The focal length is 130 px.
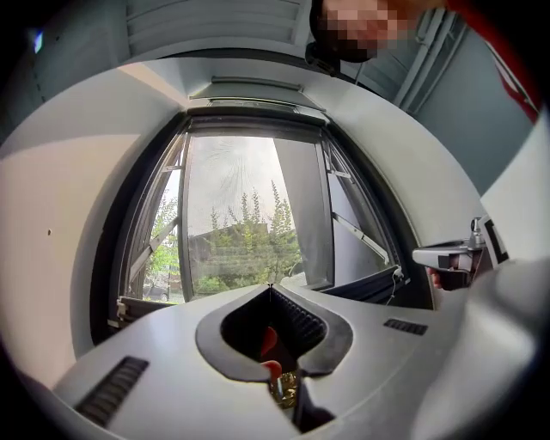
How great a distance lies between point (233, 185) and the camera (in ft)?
1.797

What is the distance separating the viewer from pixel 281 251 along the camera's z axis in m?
0.578

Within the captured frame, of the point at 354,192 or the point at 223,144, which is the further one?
the point at 223,144

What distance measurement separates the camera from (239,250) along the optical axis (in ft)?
1.743

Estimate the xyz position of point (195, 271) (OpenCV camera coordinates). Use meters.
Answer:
(-0.326, 0.216, 0.478)

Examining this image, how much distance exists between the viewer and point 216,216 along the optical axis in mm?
519

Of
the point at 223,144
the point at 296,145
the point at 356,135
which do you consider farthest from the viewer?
the point at 296,145

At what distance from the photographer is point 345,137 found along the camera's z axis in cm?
49.1

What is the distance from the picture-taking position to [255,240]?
0.553 meters

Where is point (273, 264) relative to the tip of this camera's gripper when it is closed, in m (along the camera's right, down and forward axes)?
(-0.006, 0.147, 0.455)

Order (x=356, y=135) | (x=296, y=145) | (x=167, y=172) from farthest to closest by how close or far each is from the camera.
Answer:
(x=296, y=145) > (x=356, y=135) > (x=167, y=172)

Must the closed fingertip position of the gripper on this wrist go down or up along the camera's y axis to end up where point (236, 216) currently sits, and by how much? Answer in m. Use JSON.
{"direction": "up", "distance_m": 0.065}

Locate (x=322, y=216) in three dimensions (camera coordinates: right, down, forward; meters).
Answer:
(0.256, -0.019, 0.647)

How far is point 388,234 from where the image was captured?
1.008ft

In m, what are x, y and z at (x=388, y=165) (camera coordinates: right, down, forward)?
(0.398, -0.189, 0.345)

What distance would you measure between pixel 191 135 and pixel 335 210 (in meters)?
0.780

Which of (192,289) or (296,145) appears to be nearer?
(192,289)

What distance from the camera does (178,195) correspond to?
1.484 ft

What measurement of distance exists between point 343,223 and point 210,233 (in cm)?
57.1

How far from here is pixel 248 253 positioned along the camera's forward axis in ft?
1.772

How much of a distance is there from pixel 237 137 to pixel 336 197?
57.0cm

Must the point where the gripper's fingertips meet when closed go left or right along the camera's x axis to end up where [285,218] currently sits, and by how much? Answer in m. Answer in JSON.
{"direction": "right", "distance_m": 0.050}

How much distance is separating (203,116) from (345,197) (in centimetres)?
74.5

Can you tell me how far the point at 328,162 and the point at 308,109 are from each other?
334 millimetres

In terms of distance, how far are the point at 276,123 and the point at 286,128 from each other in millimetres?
60

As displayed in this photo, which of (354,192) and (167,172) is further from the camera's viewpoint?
(354,192)

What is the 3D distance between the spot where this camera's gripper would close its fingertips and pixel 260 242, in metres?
0.454
